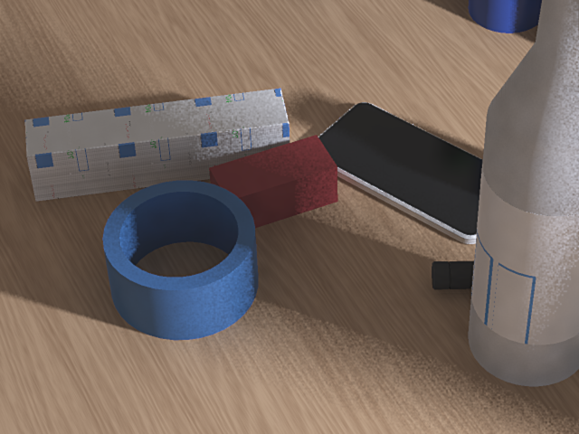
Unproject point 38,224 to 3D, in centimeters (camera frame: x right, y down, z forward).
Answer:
(-17.3, 0.5, 106.3)

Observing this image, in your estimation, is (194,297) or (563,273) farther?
(194,297)

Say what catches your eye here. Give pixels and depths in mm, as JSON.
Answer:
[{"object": "block", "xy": [281, 180], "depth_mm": 1038}]

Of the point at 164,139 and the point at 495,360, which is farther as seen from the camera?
the point at 164,139

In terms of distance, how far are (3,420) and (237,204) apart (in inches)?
7.96

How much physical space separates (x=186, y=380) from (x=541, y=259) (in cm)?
23.9

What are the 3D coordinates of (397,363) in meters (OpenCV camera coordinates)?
(0.068, 0.092, 0.968)

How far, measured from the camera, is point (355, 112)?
1.122 meters

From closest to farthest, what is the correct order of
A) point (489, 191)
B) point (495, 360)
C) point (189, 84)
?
point (489, 191) < point (495, 360) < point (189, 84)

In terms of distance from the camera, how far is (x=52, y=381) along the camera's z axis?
3.170ft

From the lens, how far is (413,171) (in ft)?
3.534

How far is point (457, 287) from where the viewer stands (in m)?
1.001

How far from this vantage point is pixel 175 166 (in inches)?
42.32

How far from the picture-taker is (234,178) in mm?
1041

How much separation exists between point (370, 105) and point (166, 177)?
16.2cm

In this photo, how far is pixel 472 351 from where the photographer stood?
3.184 ft

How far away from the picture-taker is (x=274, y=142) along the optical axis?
3.520 ft

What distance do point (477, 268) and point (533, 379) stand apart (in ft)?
0.273
